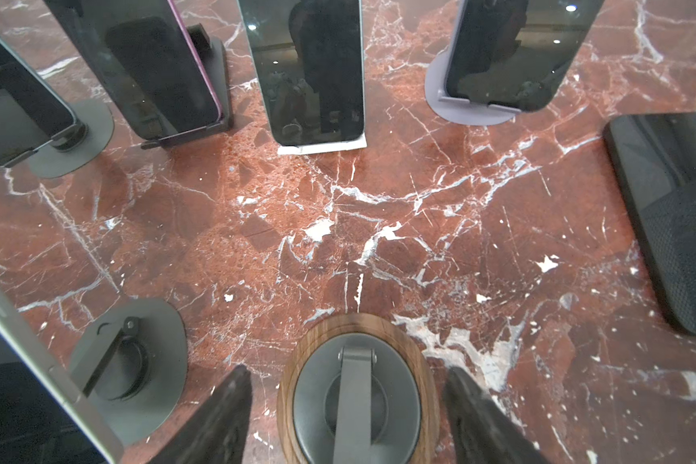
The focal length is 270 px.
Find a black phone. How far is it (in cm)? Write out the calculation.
Pixel: (525, 21)
Edge pixels: (456, 26), (579, 47)
Size in the image = sqrt((579 - 456)**2 + (47 - 26)**2) = 125 px
True size ~ 7.3 cm
Depth = focal length * true size / size in the image = 270 * 7.3 / 125 = 15.8 cm
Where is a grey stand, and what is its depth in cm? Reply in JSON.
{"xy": [130, 354], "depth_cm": 18.0}
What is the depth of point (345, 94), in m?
0.188
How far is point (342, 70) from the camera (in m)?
0.179
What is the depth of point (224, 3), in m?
0.320
